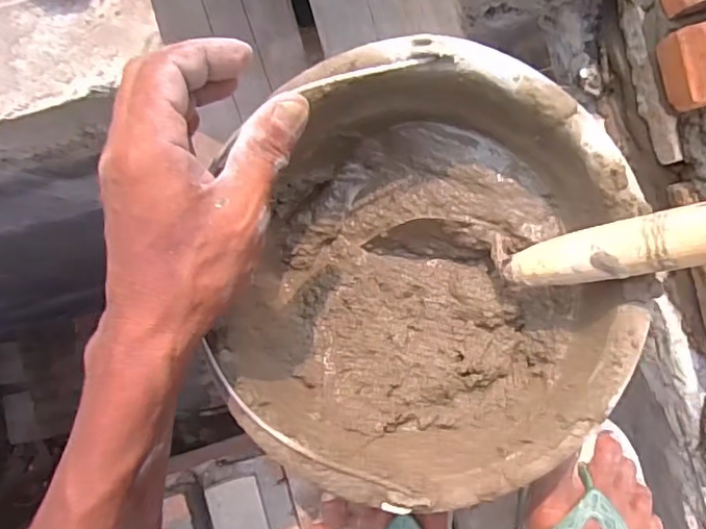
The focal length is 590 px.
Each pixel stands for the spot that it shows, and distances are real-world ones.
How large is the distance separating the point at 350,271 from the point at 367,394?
0.274ft

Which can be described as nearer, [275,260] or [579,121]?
[579,121]

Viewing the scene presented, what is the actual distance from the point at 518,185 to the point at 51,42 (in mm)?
458

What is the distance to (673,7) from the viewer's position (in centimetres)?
57.3

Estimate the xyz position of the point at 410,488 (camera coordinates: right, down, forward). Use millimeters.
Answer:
(32, 123, 325)

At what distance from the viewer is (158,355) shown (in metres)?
0.27

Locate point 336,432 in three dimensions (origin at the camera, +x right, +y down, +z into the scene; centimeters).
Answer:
(-0.9, 10.2, 36.1)

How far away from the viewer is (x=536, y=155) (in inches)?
14.29

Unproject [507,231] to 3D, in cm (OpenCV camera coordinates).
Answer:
(10.2, -2.2, 38.3)

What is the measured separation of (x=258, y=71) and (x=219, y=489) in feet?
5.70

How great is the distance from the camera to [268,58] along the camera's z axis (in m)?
0.49

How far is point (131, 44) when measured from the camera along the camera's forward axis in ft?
1.84

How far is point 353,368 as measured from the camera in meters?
0.39

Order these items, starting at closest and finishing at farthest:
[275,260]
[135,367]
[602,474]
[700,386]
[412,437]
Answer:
[135,367] < [412,437] < [275,260] < [602,474] < [700,386]

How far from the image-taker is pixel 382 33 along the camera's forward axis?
48.4 centimetres

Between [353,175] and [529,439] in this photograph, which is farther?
[353,175]

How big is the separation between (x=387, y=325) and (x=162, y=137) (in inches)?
7.76

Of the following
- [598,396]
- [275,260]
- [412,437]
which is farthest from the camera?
[275,260]

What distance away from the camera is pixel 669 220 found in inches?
11.09

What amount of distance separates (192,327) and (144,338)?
21mm

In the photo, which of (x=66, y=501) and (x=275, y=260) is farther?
(x=275, y=260)

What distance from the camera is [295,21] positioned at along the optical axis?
1.625 feet

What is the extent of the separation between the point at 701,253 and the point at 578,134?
0.308 ft
